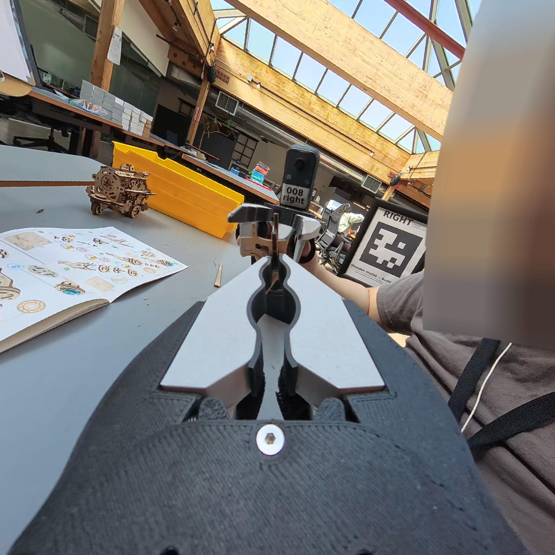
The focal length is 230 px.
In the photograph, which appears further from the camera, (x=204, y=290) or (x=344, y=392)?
(x=204, y=290)

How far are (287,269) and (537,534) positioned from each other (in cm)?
25.1

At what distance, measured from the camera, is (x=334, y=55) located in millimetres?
3481

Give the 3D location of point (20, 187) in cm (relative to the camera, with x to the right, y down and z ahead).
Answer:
(-39.7, -14.0, 36.1)

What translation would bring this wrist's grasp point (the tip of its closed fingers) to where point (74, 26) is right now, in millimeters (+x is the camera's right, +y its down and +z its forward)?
(-3609, -4441, 3980)

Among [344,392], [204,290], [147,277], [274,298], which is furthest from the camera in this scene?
[274,298]

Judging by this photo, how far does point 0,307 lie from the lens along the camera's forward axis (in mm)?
167

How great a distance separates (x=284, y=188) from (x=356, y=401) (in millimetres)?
318

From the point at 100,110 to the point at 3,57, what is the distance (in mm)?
2694

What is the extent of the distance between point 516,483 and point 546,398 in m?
0.070

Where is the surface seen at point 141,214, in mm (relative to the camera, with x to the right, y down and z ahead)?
(-287, -134, 492)

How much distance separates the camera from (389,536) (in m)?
0.038

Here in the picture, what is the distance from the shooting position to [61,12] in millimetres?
3912

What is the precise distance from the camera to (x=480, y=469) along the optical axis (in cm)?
19.9

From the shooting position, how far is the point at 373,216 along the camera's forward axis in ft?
2.660

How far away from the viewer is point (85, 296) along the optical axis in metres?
0.211

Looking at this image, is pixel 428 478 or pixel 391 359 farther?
pixel 391 359

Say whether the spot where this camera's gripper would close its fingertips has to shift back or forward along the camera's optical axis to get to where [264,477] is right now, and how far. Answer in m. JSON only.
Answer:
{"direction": "back", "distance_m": 0.108}

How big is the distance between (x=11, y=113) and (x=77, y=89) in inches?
139.93

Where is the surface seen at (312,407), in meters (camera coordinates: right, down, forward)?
(0.034, 0.126, 0.226)

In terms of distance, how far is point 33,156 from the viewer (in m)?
0.504

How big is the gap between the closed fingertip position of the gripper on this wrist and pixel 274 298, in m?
0.216

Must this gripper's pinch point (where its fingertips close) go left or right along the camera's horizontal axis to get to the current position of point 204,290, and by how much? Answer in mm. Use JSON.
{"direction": "left", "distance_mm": 106}

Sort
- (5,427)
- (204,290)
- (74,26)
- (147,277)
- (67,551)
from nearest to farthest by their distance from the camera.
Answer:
(67,551), (5,427), (147,277), (204,290), (74,26)

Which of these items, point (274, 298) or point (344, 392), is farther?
point (274, 298)

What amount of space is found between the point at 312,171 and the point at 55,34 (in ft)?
21.771

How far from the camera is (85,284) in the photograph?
23.6 centimetres
